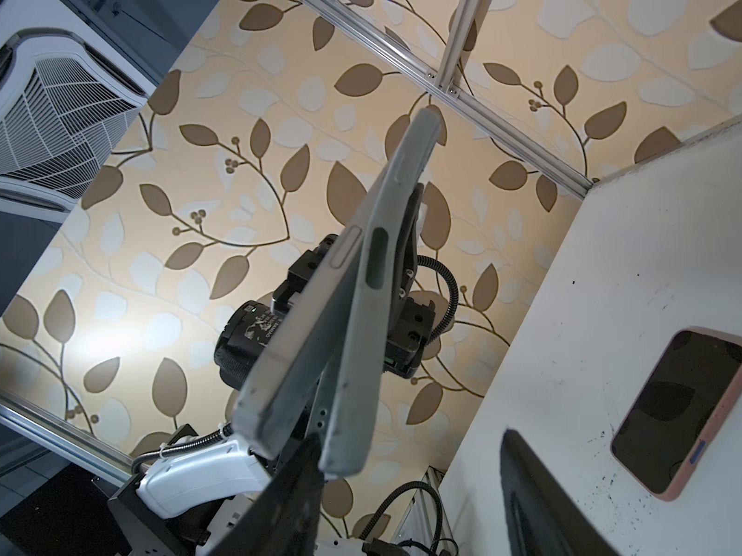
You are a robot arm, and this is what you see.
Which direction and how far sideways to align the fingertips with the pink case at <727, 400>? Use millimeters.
Right 273 mm
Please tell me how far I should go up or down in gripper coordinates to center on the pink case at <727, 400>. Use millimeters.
Down 127 mm
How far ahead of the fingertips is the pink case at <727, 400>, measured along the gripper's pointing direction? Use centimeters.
About 12.8 cm
